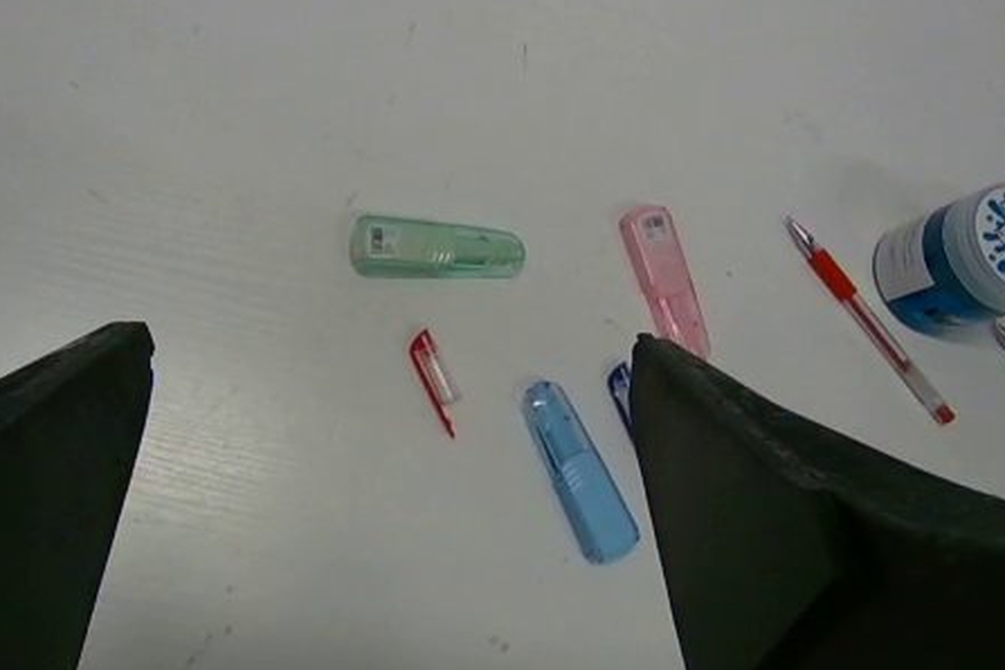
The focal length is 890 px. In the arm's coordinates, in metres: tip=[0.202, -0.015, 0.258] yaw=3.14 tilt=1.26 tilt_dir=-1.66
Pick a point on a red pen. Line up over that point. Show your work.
Red pen: at (817, 255)
Going straight down, the gripper lands at: (255, 490)
Offset right in the picture ≈ 0.292 m
Offset up in the picture ≈ 0.130 m
Picture right, in the arm's axes = (cos(yaw), sin(yaw)) = (cos(3.14), sin(3.14)) = (-1.000, 0.002)
Picture up, in the arm's axes = (-sin(yaw), cos(yaw)) = (-0.002, -1.000)
Move = offset right * picture right + offset up * picture up = 0.292 * (-1.000, 0.002) + 0.130 * (-0.002, -1.000) = (-0.292, -0.129) m
Target = tip + move = (0.202, -0.015) + (-0.292, -0.129) = (-0.090, -0.144) m
Length of the move = sqrt((-0.292)^2 + (-0.129)^2) = 0.319 m
Already lined up (within 0.02 m)? 0.319 >= 0.02, so no
